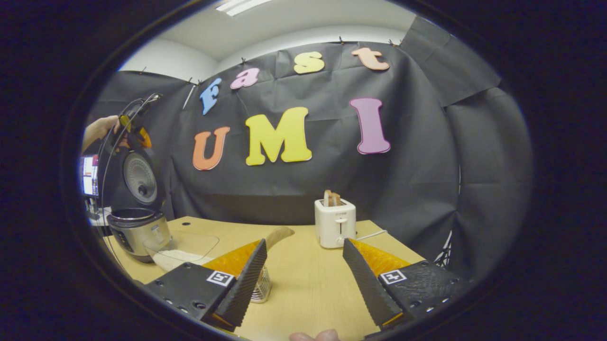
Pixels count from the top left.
Operator: How far away does the white toaster at column 335, row 223 sit from the point where this was shot in cm?
Robot: 43.9
Operator: How far away does the point at column 356, row 145 sit from the point where this was shot in cm?
Robot: 61.3
Operator: The point at column 354, row 86 is how far from the camera in cm?
Robot: 62.8
Operator: Measure the straight-line distance from the point at column 321, row 274 to the white toaster at column 335, row 223. Report lengths in cm.
Robot: 18.8
Operator: Is the point at column 321, row 274 farther from the camera than the point at column 256, row 189, or is it the other way around?
Robot: point at column 256, row 189
Operator: camera to the point at column 197, row 226 distance pls
Report lengths in cm.
Robot: 63.7
